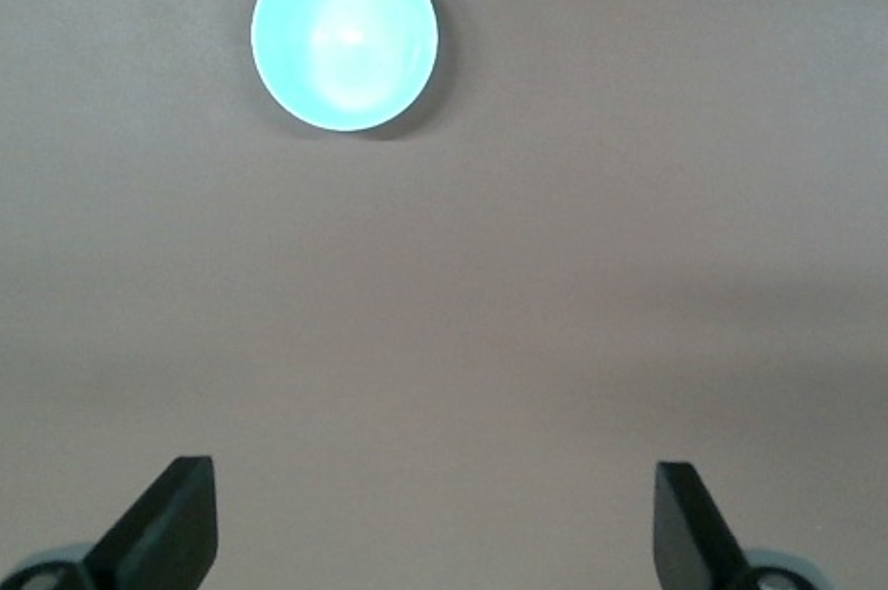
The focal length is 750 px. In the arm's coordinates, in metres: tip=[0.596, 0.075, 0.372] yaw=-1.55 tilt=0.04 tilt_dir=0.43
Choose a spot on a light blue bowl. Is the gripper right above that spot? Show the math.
Light blue bowl: pixel (342, 26)
Going straight down, the gripper lands at: (480, 250)
Offset right in the image ≈ -0.092 m
Offset up in the image ≈ 0.158 m
Image right, in the arm's axes = (cos(yaw), sin(yaw)) = (cos(-1.55), sin(-1.55)) = (0.021, -1.000)
Image up, in the arm's axes = (-sin(yaw), cos(yaw)) = (1.000, 0.021)
Move = offset right × image right + offset up × image up = -0.092 × (0.021, -1.000) + 0.158 × (1.000, 0.021) = (0.156, 0.095) m
Goal = tip + move = (0.596, 0.075) + (0.156, 0.095) = (0.752, 0.170) m
Length of the move = √(0.156² + 0.095²) = 0.183 m
Lined up (within 0.02 m)? 0.183 ≥ 0.02, so no
